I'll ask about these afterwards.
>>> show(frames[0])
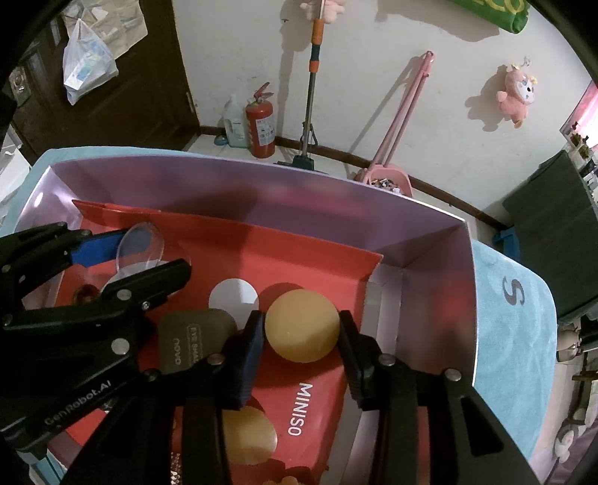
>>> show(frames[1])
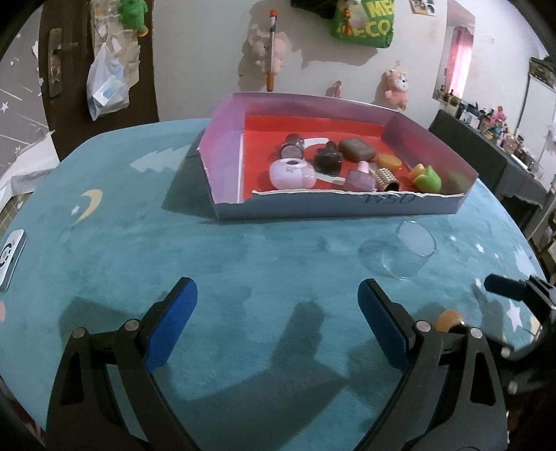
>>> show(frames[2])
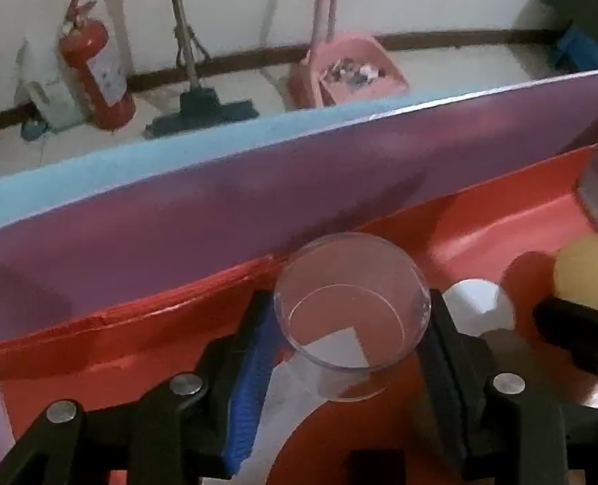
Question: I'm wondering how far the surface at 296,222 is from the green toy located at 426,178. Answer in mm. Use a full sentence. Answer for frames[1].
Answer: A string stretched from the green toy located at 426,178 to the surface at 296,222 would measure 189 millimeters.

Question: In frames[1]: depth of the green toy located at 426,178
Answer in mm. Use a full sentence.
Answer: The range from the camera to the green toy located at 426,178 is 224 millimeters.

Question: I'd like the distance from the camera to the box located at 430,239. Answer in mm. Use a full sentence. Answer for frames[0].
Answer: Measured from the camera, the box located at 430,239 is 104 millimeters away.

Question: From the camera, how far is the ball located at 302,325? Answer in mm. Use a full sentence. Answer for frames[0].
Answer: The ball located at 302,325 sits 108 millimeters from the camera.

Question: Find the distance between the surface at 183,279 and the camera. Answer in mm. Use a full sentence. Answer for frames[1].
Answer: The surface at 183,279 is at a depth of 105 millimeters.

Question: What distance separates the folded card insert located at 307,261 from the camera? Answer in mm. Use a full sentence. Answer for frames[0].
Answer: The distance from the camera to the folded card insert located at 307,261 is 135 millimeters.

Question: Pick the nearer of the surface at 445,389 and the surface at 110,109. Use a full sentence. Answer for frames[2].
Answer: Measured from the camera, the closer of the surface at 445,389 and the surface at 110,109 is the surface at 445,389.

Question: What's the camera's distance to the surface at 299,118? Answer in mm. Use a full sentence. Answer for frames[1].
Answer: The surface at 299,118 lies at roughly 324 millimeters from the camera.

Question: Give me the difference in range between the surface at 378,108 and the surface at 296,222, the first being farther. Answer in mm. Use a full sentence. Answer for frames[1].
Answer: The depth gap between the surface at 296,222 and the farther surface at 378,108 is 135 millimeters.

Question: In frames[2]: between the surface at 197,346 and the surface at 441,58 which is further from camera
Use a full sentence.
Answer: In terms of distance to the camera, between the surface at 197,346 and the surface at 441,58 the larger belongs to the surface at 441,58.

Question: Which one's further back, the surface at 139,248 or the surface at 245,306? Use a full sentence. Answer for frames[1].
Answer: Of the surface at 139,248 and the surface at 245,306, the more distant from the viewpoint is the surface at 139,248.

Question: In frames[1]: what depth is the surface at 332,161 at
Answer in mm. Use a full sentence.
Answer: The surface at 332,161 has a depth from the camera of 240 millimeters.

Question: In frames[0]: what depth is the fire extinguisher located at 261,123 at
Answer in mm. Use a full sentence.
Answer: The fire extinguisher located at 261,123 is at a depth of 903 millimeters.

